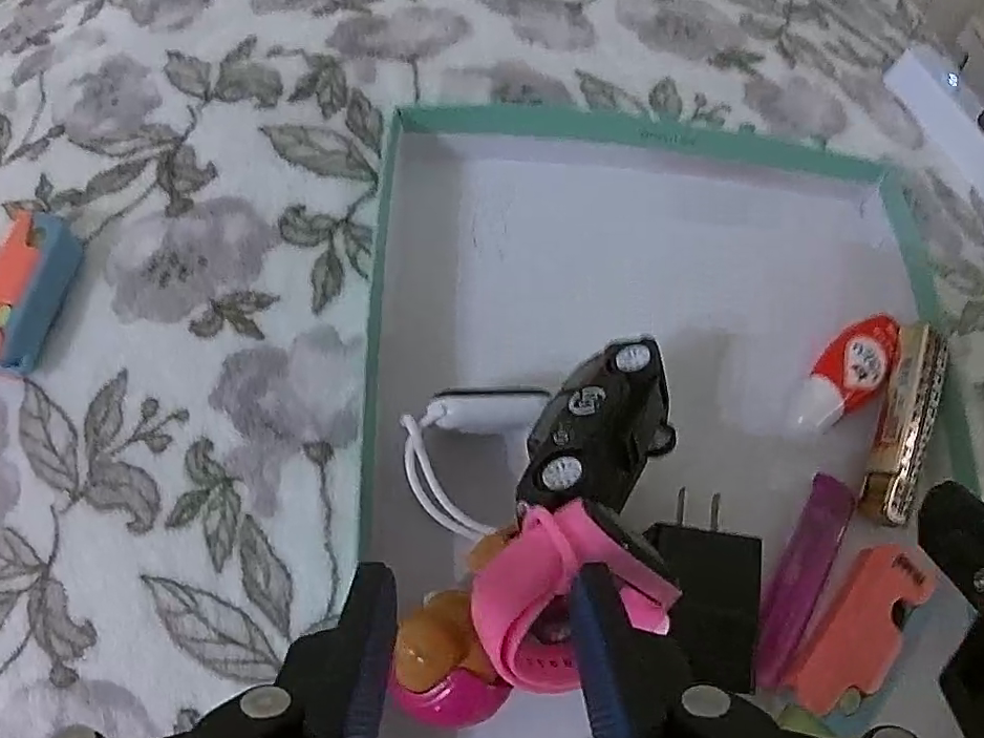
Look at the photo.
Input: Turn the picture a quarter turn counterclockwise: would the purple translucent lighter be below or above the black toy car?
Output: above
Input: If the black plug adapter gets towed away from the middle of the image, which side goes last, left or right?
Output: left
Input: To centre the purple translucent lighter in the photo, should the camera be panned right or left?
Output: right
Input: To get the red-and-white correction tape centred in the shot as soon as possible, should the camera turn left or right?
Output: right
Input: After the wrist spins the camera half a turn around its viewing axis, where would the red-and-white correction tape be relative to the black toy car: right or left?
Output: left
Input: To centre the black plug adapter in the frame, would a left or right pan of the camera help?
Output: right
